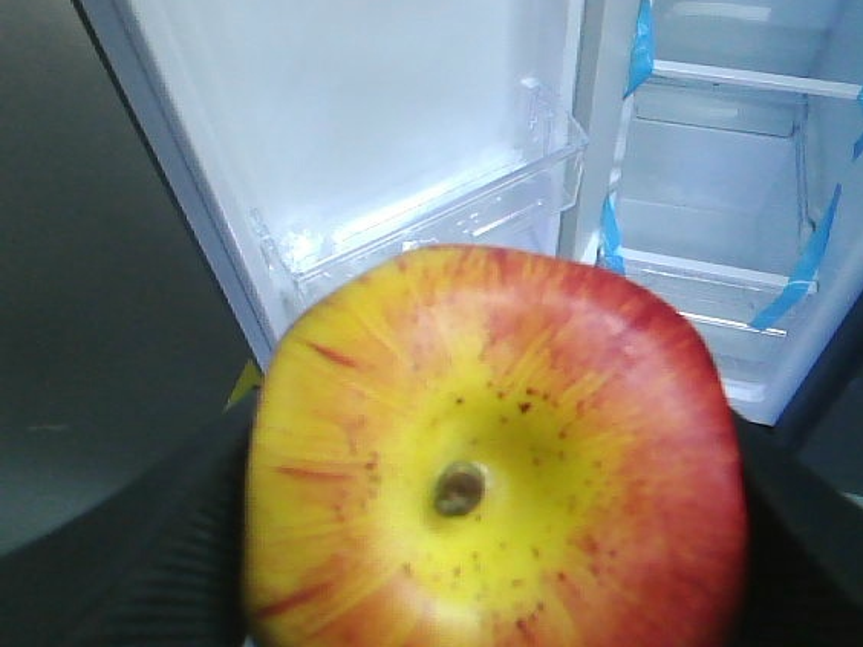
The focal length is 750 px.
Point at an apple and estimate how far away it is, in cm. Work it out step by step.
Location: (495, 459)
Endpoints: (253, 445), (736, 445)
Size in the image = 736 - 253 = 483 px
Physical size ≈ 5.7 cm
Distance from the camera = focal length * physical size / size in the image = 750 * 5.7 / 483 = 8.9 cm
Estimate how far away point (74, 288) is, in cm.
150.0
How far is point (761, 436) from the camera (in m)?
0.103
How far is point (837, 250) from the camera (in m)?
0.980
